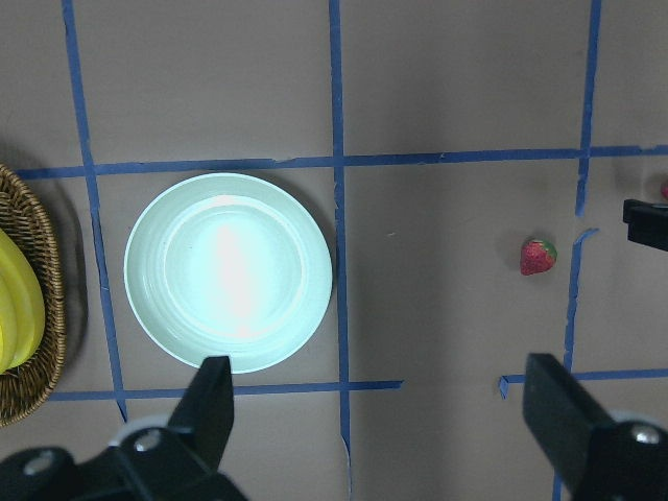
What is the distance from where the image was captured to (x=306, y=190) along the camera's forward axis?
1.554 ft

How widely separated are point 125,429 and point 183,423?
1.587ft

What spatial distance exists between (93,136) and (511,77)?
0.40 metres

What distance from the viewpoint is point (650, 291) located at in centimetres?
50.4

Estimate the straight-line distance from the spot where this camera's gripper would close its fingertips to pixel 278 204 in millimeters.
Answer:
321

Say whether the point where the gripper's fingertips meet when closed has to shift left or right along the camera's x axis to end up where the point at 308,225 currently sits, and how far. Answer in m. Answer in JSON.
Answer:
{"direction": "left", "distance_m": 0.044}

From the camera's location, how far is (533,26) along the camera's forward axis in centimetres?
44.8

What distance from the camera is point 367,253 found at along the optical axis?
0.49 metres

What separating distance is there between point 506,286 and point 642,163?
6.97 inches

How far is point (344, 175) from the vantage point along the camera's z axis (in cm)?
47.2

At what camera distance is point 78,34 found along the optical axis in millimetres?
441

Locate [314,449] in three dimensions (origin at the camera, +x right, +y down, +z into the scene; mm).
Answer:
(-30, 219, 533)

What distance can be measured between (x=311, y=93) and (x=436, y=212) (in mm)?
165

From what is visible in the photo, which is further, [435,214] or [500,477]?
[500,477]

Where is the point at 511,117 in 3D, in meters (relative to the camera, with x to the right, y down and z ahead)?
(0.161, -0.125, 0.464)

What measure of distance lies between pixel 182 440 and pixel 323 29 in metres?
0.42

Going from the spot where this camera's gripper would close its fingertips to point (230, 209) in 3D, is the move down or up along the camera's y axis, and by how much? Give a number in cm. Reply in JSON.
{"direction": "up", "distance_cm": 7.7}

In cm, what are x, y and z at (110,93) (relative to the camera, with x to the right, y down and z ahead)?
(-21.6, -14.4, 45.2)

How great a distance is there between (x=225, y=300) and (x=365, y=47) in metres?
0.28

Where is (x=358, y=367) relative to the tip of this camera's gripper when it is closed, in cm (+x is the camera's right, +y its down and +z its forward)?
(0.5, 8.7, 35.4)

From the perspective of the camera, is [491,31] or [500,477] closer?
[491,31]

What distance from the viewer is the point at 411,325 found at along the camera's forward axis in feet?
1.66

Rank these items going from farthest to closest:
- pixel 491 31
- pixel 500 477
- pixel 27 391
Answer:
pixel 500 477, pixel 27 391, pixel 491 31

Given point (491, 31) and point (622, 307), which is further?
point (622, 307)

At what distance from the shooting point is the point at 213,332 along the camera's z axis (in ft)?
1.62

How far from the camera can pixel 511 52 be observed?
1.483ft

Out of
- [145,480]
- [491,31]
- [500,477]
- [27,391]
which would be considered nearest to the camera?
[145,480]
